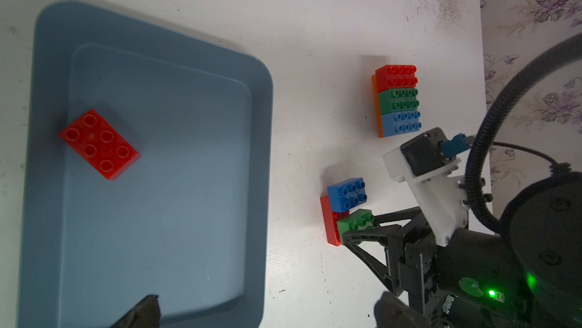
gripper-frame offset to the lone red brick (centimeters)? It's 14.1 cm left, 3.0 cm up and 11.2 cm forward.
